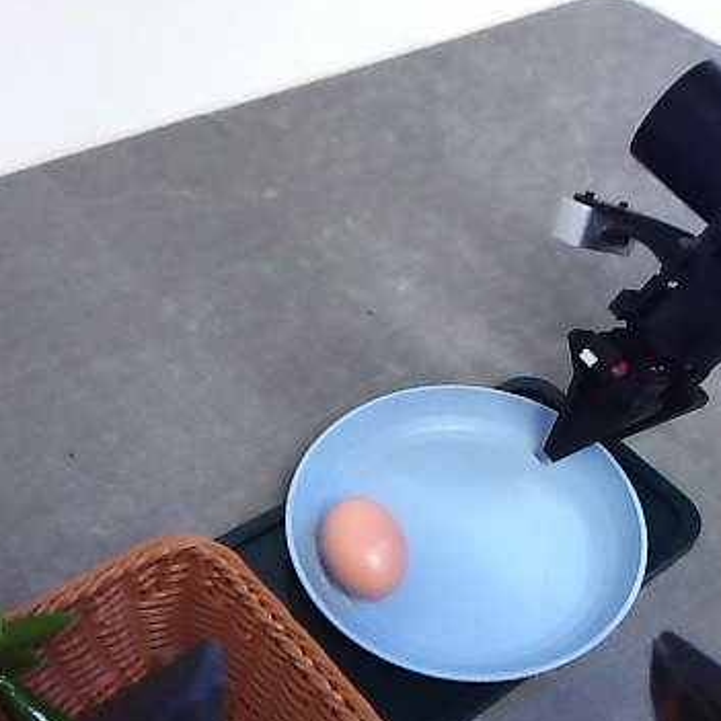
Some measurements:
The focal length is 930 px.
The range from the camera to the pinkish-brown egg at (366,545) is 50.0 cm.
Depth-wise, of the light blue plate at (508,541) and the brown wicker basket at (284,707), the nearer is the brown wicker basket.
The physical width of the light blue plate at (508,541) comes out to 20.8 cm.
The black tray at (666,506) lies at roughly 58.6 cm from the camera.
